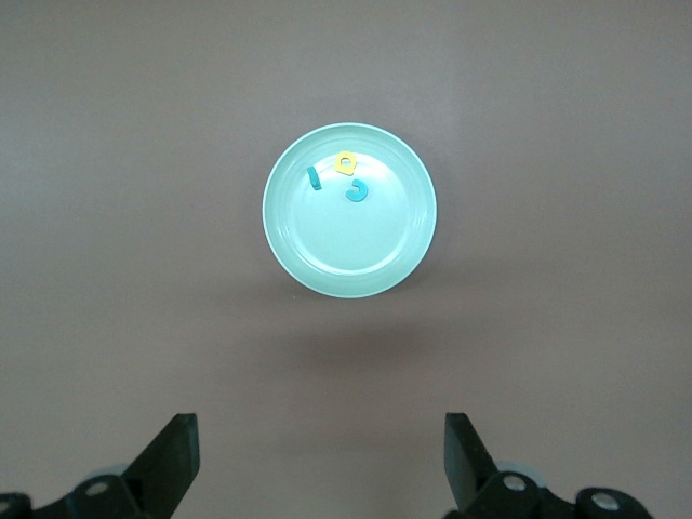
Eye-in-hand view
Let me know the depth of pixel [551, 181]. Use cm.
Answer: 48.7
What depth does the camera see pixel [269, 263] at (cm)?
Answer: 51.5
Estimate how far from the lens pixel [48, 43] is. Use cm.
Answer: 48.0
